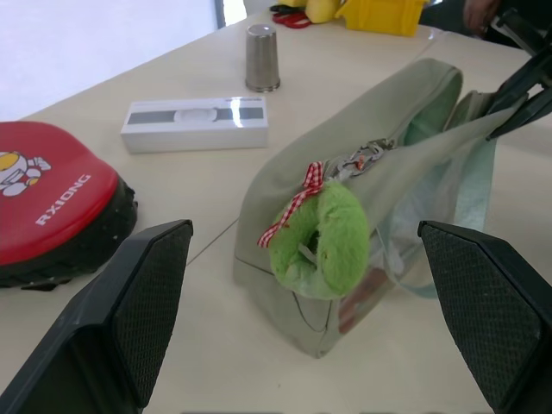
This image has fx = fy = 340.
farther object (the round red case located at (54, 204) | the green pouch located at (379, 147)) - The round red case
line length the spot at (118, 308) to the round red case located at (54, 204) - 27.8 centimetres
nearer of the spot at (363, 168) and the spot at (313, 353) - The spot at (363, 168)
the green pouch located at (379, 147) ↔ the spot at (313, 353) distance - 16.2 centimetres
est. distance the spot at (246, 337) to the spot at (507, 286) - 24.0 centimetres
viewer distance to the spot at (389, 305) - 29.0 centimetres
